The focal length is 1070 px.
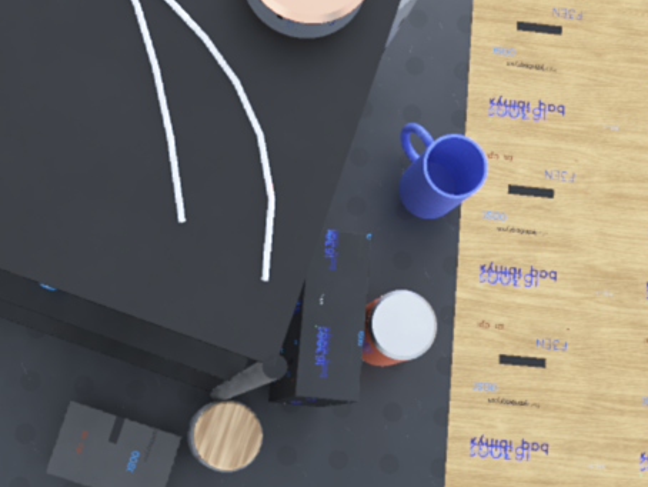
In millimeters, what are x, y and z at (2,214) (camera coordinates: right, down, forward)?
(-207, -19, 677)

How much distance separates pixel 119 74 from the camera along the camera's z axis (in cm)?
70.6

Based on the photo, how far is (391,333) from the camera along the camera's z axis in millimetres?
1129

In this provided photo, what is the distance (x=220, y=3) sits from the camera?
72.6 centimetres

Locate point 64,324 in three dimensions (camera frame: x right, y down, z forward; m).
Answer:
(-0.290, 0.091, 1.174)

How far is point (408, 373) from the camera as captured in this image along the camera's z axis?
1238mm

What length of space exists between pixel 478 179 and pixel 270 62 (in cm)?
51.2

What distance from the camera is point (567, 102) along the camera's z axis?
7.581 feet

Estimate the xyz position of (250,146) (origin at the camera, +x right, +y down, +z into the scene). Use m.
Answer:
(-0.049, -0.064, 0.712)

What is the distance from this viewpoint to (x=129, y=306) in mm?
680

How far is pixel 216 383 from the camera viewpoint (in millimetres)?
1191

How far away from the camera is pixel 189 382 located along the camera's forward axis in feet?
3.892

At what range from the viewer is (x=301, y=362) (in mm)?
1004
